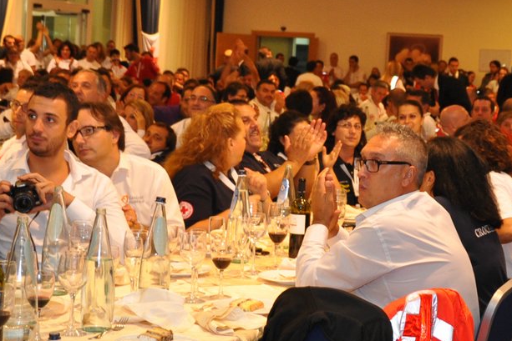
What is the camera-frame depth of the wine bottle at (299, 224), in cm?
485.2
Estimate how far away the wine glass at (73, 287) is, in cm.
324.8
